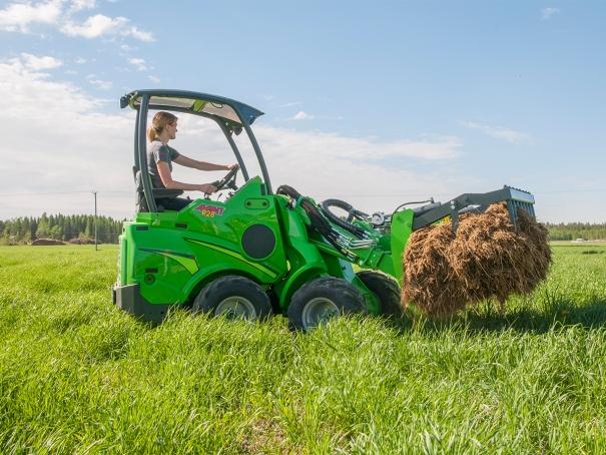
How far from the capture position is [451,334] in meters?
4.23

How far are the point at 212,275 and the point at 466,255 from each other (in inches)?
97.5

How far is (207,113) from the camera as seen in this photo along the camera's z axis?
6195mm

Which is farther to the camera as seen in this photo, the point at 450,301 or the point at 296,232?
the point at 296,232

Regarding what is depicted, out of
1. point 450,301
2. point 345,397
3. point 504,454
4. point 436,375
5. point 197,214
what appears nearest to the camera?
point 504,454

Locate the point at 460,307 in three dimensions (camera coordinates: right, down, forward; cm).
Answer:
(134, 68, 440)

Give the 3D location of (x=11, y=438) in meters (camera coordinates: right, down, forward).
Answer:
(-1.38, 1.00, 2.44)

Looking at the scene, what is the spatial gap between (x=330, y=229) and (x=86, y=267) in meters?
10.8

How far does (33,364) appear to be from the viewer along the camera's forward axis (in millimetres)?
3457

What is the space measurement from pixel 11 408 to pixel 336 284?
2.74m

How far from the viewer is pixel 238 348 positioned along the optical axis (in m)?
3.98

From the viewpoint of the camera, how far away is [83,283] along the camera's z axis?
387 inches

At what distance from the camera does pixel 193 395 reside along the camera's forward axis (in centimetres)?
301

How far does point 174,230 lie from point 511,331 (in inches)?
128

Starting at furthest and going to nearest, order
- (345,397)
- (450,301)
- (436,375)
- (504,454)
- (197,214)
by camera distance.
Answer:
(197,214)
(450,301)
(436,375)
(345,397)
(504,454)

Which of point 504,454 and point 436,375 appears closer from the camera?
point 504,454

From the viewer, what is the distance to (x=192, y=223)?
5211mm

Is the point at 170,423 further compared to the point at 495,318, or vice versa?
the point at 495,318

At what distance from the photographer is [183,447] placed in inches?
94.3

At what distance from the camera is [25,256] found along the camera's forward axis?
25.1m

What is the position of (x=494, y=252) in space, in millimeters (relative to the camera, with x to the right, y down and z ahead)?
(1540, 198, 4160)

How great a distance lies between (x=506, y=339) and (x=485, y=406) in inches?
58.1

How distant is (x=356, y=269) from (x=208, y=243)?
7.00m
